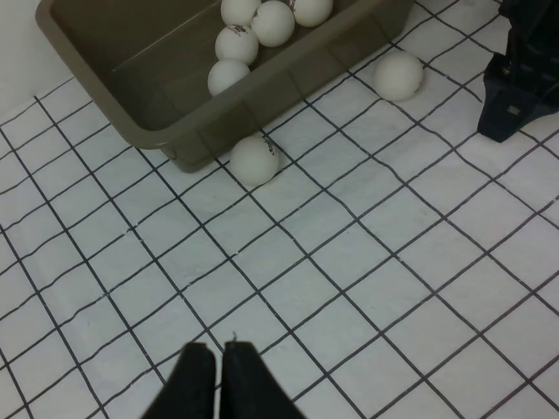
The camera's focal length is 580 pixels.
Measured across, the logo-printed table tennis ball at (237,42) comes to 0.04 meters.
